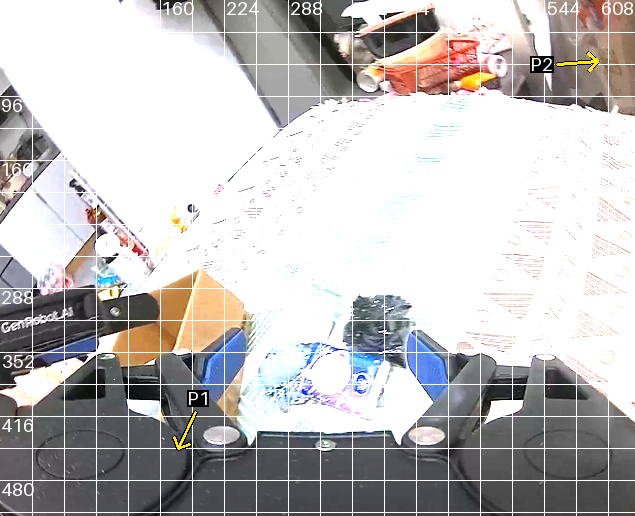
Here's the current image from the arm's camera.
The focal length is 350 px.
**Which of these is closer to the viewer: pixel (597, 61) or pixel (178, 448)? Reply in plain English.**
Between pixel (597, 61) and pixel (178, 448), the one closer to the camera is pixel (178, 448).

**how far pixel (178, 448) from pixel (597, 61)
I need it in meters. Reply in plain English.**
Pixel (178, 448) and pixel (597, 61) are 0.908m apart.

